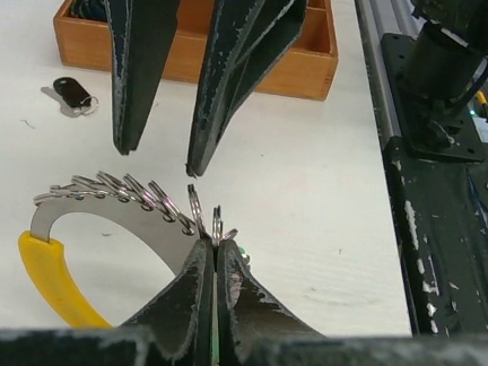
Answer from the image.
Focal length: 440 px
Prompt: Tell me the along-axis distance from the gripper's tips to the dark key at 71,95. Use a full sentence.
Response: Depth-wise, along the approach, the dark key at 71,95 lies in front of the fingers by 0.237 meters.

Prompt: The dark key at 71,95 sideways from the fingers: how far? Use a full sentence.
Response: The side-to-side move that centers the gripper on the dark key at 71,95 is 0.130 meters to the left.

